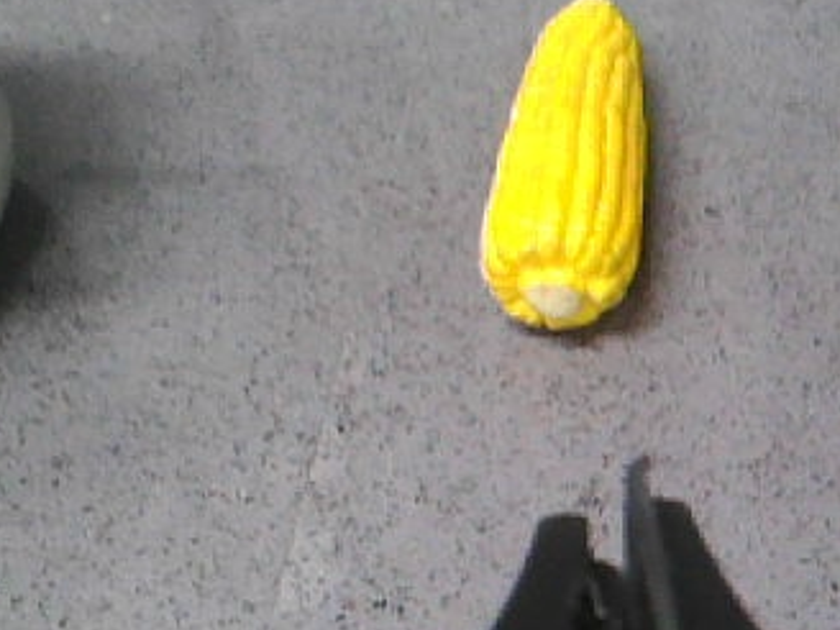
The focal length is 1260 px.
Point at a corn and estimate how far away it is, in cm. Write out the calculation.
Location: (564, 201)
Edge pixels: (500, 157), (643, 167)
Apparent size = sqrt((643 - 500)^2 + (167 - 157)^2) = 143 px
True size: about 4.9 cm
Depth = focal length * true size / apparent size = 1260 * 4.9 / 143 = 43.2 cm
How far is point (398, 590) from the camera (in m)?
0.35
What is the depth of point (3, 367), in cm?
42.4
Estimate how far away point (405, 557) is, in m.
0.35
